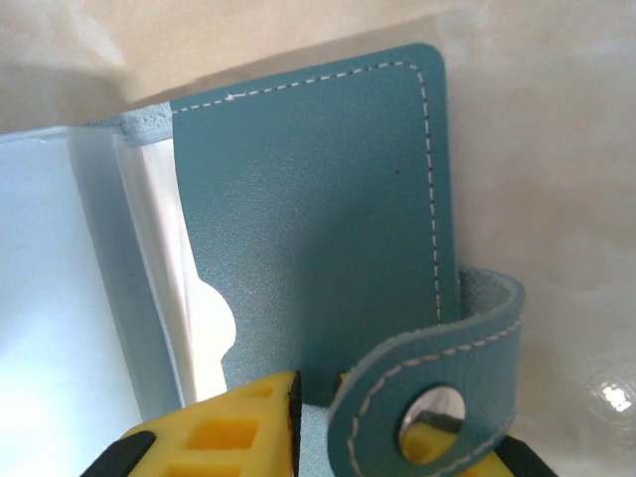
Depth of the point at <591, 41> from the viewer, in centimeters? 6.5cm.
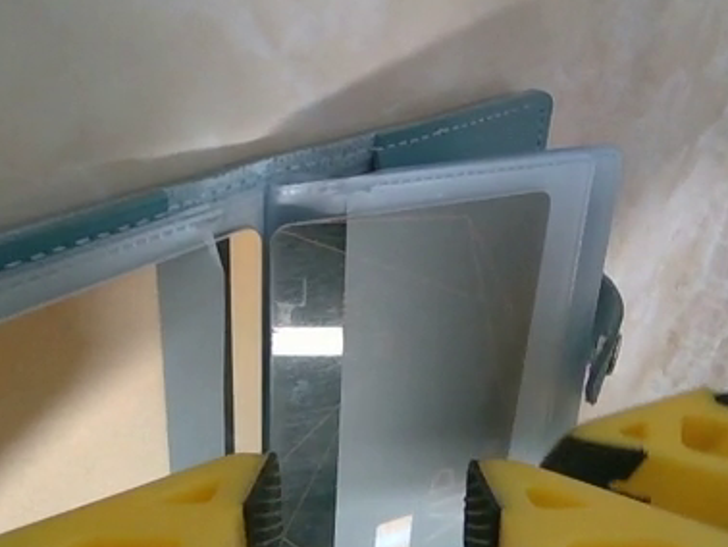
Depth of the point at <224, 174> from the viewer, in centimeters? 11.5cm.
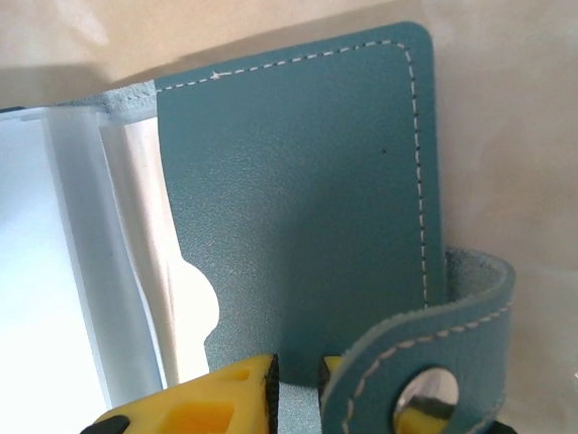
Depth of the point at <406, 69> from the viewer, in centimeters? 6.9cm.
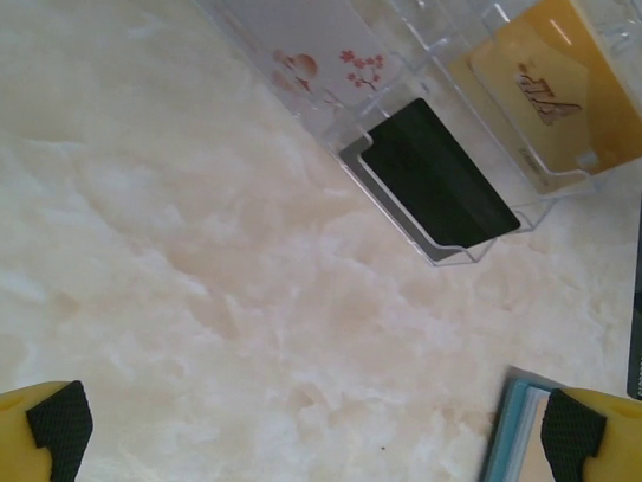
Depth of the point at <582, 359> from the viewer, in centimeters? 32.8cm.
